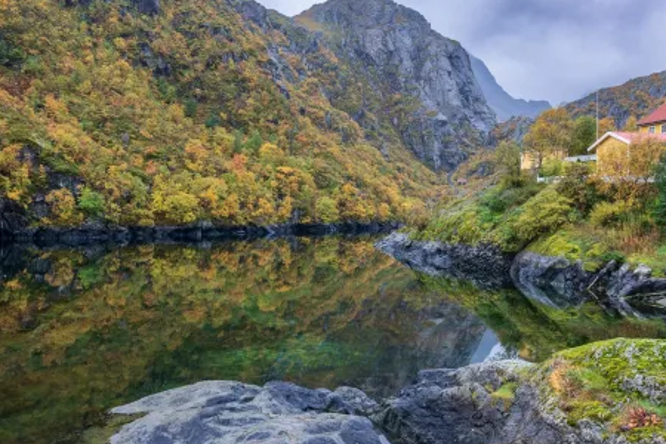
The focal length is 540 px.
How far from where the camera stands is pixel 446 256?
61.9m

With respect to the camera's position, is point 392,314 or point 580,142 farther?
point 580,142

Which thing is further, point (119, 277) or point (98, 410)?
point (119, 277)

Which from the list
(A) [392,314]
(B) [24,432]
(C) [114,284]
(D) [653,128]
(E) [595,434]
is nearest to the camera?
(E) [595,434]

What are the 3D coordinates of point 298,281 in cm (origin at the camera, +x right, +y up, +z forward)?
(-308, -536, 4864)

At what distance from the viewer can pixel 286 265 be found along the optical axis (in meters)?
61.5

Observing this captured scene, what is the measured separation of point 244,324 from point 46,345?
32.8 ft

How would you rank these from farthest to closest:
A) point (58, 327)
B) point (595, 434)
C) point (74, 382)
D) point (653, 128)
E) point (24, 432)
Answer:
point (653, 128)
point (58, 327)
point (74, 382)
point (24, 432)
point (595, 434)

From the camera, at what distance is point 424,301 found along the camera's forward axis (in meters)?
39.0

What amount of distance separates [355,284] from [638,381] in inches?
1426

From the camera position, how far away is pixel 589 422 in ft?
37.1

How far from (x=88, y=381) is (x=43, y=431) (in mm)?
4969

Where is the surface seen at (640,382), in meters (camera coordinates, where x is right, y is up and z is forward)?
(6.54, -3.42, 11.49)

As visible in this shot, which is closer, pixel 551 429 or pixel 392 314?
pixel 551 429

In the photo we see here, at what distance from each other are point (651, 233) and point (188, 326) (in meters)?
33.4

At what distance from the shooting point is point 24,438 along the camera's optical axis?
14.7 meters

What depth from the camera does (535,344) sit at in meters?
25.0

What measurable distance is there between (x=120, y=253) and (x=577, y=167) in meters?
56.1

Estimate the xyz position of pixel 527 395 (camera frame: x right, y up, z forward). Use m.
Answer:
(4.95, -4.43, 13.77)

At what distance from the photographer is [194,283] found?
46.0 meters

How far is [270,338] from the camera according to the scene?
92.5 ft

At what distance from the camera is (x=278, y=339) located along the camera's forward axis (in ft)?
91.6

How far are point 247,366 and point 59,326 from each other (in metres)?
12.5
